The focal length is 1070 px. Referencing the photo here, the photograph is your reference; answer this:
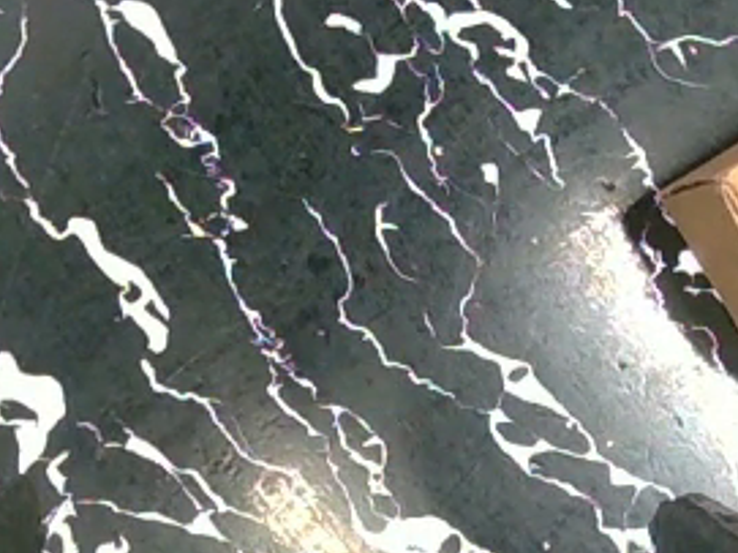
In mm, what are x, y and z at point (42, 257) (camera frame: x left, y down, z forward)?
(109, -6, 357)

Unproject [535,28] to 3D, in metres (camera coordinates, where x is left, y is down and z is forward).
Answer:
(-0.054, -0.079, 0.352)

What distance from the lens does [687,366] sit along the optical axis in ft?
1.136

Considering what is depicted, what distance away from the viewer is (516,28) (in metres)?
0.352

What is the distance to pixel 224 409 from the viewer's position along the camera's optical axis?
35.3cm

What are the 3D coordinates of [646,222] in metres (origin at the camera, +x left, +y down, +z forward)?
(-0.090, -0.017, 0.348)

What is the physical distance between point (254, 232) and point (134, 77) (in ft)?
0.213

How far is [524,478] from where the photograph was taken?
1.140 ft

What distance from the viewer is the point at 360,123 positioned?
0.354 meters

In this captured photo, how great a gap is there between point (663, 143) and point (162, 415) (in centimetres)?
18.7

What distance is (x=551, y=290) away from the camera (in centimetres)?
34.9

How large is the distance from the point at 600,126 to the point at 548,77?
23mm

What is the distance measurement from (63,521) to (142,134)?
0.133m

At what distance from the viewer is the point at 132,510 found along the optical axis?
0.353m

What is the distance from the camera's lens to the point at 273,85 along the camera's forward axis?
1.166 ft

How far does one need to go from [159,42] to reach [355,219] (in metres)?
0.087

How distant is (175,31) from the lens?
357 mm

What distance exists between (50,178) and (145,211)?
3.4cm
